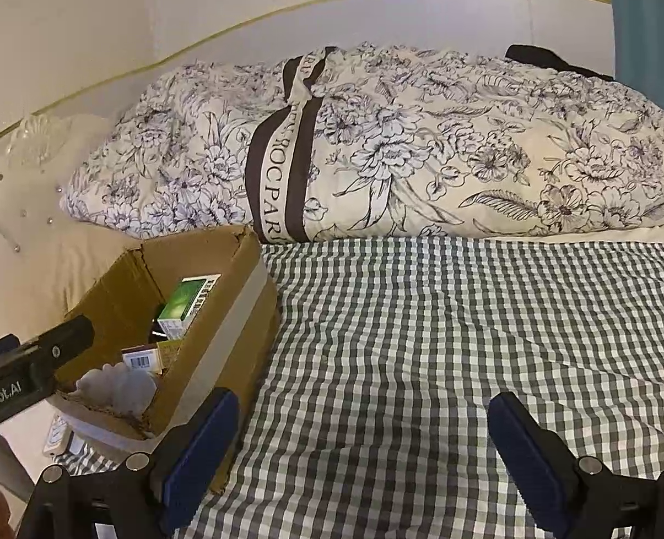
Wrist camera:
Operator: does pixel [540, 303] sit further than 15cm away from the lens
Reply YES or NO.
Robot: YES
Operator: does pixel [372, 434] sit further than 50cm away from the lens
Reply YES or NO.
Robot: NO
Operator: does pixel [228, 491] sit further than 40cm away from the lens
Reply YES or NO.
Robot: NO
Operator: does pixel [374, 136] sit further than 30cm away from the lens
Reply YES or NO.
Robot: YES
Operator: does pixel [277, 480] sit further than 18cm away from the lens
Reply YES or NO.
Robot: YES
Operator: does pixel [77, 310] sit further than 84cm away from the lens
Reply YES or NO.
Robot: NO
